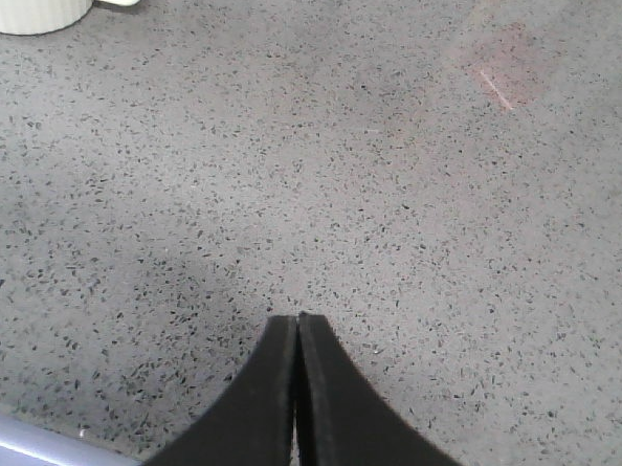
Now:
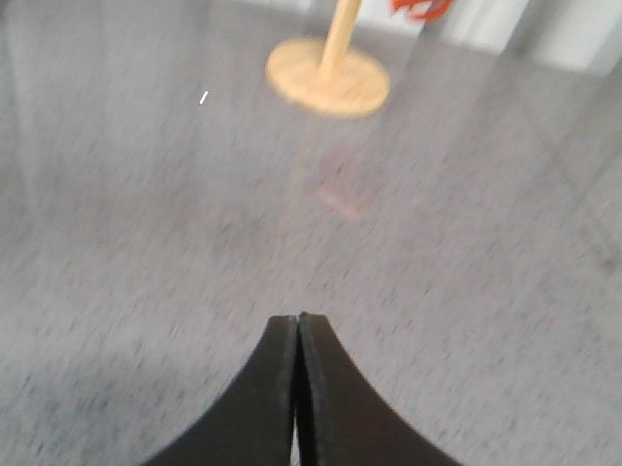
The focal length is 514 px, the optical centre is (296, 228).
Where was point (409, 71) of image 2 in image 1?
out of view
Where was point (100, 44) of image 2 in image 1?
out of view
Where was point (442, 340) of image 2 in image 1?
[614, 253]
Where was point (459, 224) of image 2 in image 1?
out of view
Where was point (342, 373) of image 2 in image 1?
on the gripper
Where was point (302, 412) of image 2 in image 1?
on the gripper
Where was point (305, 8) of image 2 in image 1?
out of view
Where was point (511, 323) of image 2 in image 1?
out of view
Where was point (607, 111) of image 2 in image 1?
out of view
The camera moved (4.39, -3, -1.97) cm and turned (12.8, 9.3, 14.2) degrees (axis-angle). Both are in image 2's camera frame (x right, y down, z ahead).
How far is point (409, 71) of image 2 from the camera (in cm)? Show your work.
In image 1: out of view, so can't triangulate
Depth ≈ 62.4 cm
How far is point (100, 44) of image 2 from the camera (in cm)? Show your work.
In image 1: out of view, so can't triangulate
Depth ≈ 51.0 cm
